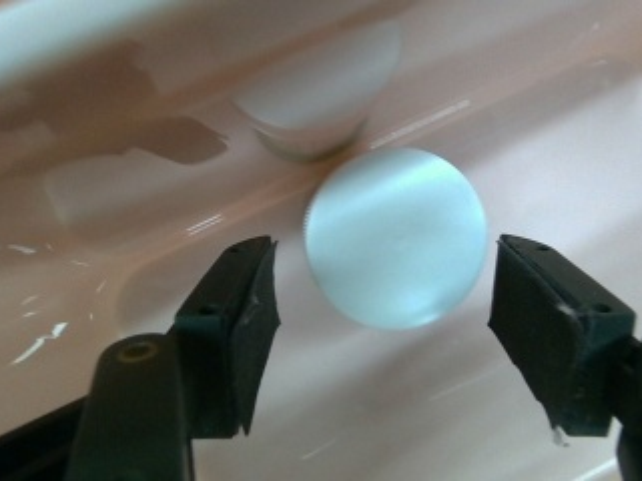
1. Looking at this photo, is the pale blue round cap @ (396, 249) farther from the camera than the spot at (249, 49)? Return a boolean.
false
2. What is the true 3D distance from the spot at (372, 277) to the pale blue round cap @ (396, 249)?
roughly 8 mm
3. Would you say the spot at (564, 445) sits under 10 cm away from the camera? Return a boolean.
false
